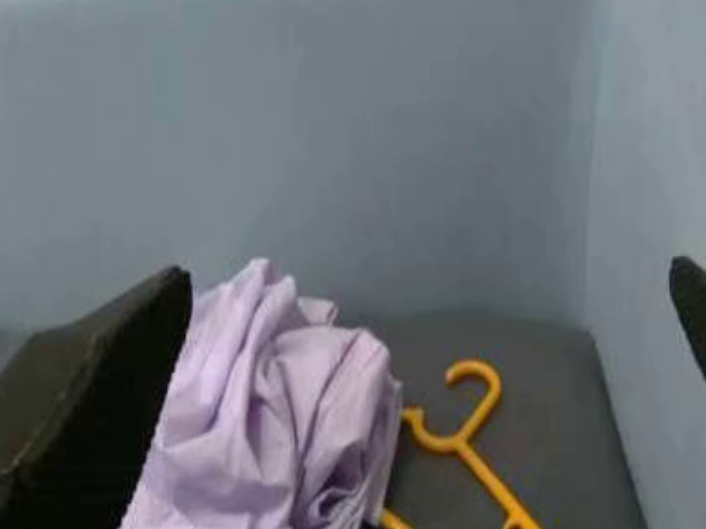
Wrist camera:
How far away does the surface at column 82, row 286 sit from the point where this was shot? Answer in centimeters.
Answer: 81.8 cm
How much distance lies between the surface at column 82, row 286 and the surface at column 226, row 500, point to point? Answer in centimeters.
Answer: 47.7 cm
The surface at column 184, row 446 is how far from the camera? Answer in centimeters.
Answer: 45.4 cm
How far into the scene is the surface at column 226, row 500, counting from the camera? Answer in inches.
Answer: 17.4 in
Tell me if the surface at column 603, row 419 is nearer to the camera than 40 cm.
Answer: no
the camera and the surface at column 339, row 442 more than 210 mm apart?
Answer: yes
